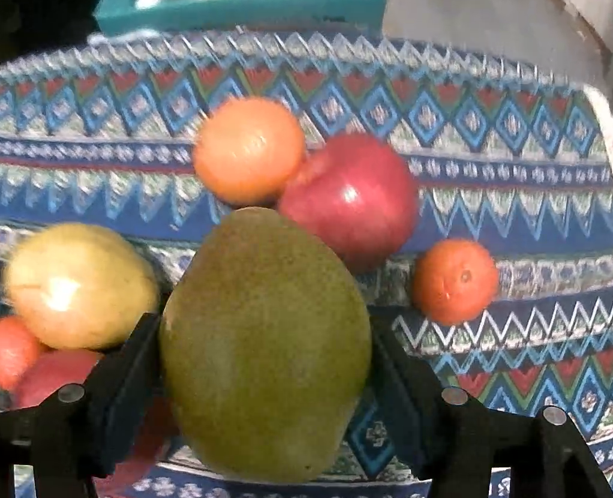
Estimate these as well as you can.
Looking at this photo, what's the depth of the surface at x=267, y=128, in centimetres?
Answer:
18.5 centimetres
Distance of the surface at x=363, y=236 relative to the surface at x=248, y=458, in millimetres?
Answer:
108 millimetres
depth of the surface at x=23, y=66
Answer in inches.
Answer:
9.5 inches
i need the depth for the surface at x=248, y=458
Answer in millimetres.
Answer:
82 millimetres
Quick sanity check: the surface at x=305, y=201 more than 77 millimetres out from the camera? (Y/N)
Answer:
Y
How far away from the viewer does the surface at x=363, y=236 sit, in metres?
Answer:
0.164 metres
